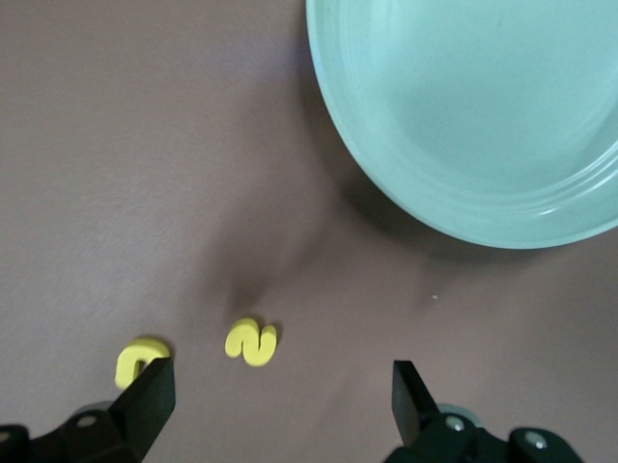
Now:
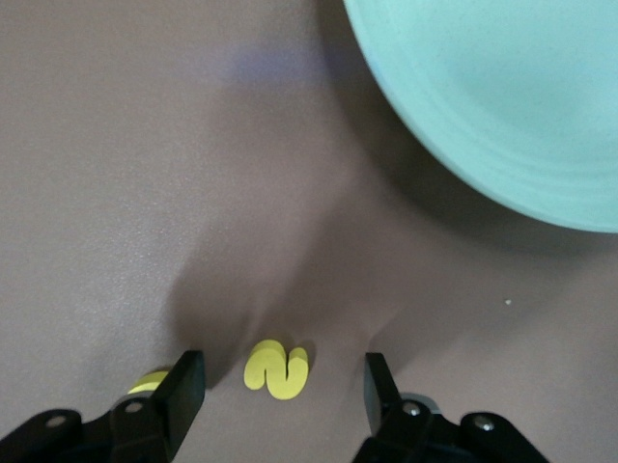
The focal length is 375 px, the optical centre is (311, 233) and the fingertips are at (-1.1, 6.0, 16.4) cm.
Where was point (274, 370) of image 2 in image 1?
[249, 342]
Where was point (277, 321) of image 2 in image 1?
[253, 303]
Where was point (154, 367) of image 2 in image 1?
[151, 336]
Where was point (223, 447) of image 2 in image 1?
[204, 403]
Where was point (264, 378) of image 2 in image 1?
[240, 348]
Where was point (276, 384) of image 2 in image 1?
[250, 353]
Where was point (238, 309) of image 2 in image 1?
[223, 292]
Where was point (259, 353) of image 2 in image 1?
[237, 328]
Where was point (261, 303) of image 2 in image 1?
[241, 288]
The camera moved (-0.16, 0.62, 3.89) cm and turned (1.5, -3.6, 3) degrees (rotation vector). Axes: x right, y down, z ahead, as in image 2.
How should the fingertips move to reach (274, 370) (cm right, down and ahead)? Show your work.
Same point in image 1: (249, 342)
Lens distortion: small
Corrected for the turn = (249, 342) rotated by (-1.5, 3.6, -3) degrees = (279, 354)
Shift in y = 354 - 370 = -16 px
Pixels from centre = 354 - 233 = 121 px
Depth = (focal length × move down - pixels from centre × move ahead) / shift = (375 × 0.62 - 121 × 3.89) / (-16) = (232.5 - 470.69) / (-16) = -238.19 / (-16) = 14.9 cm
Right of the camera = (x - centre x) × depth / focal length = (274 - 311) × 14.9 / 375 = -1.5 cm
Down from the camera = (y - centre y) × depth / focal length = (370 - 233) × 14.9 / 375 = 5.4 cm
From the fingertips = (right, down, depth) - fingertips = (-1.5, 5.4, 14.9) - (-1.1, 6.0, 16.4) = (-0.4, -0.6, -1.5) cm
If I closed now, would that point be between the fingertips? yes
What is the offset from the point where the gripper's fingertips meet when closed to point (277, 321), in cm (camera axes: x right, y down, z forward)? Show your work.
Same point in image 1: (253, 303)
Lens distortion: small
Corrected for the turn = (253, 303) rotated by (-1.5, 3.6, -3) degrees = (281, 315)
Shift in y = 315 - 321 = -6 px, too small to triangulate
Estimated depth ≈ 15.1 cm
Right of the camera = (x - centre x) × depth / focal length = (277 - 311) × 15.1 / 375 = -1.4 cm
Down from the camera = (y - centre y) × depth / focal length = (321 - 233) × 15.1 / 375 = 3.5 cm
From the fingertips = (right, down, depth) - fingertips = (-1.4, 3.5, 15.1) - (-1.1, 6.0, 16.4) = (-0.3, -2.5, -1.3) cm
If I closed now, would that point be between the fingertips? no
